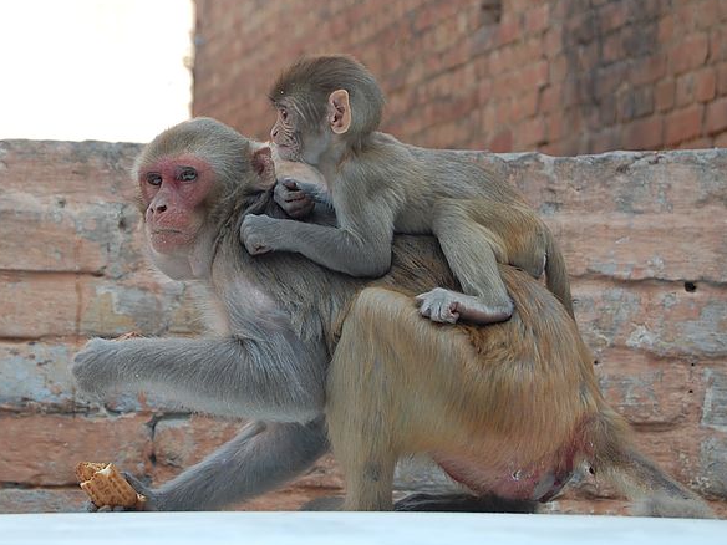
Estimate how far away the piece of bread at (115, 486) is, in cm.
352.0
